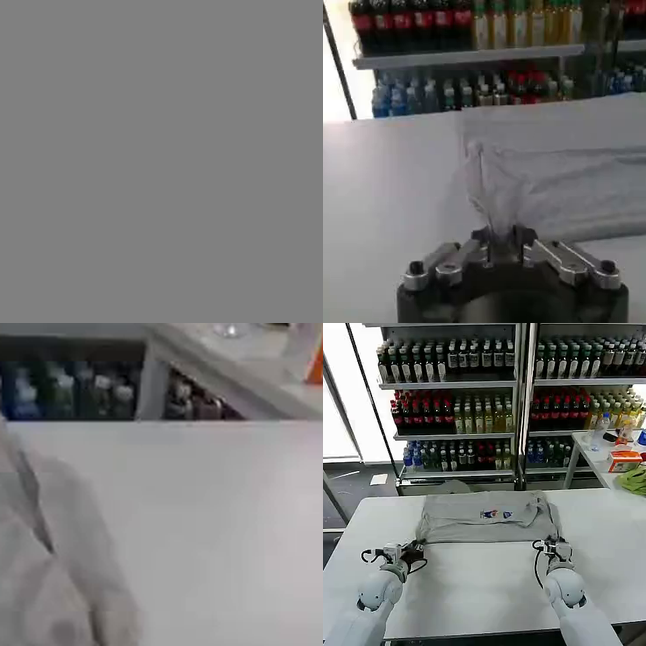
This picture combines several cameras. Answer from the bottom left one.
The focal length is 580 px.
Prompt: How far is the surface at (254, 509) from where the picture was taken? Use a full sentence.
Response: The distance from the camera to the surface at (254, 509) is 39.1 cm.

Prompt: Is it more than 140 cm from the camera to the surface at (141, 415)? True or false?
Response: false

Prompt: Could you estimate how far the surface at (244, 448) is from the camera? Use a full sentence.
Response: The surface at (244, 448) sits 48.8 cm from the camera.

Prompt: Camera distance of the surface at (296, 551)? Use a full sentence.
Response: The depth of the surface at (296, 551) is 35.0 cm.

Prompt: If I'm looking through this camera, how far away is the surface at (188, 494)? Use a full sentence.
Response: The surface at (188, 494) sits 39.3 cm from the camera.

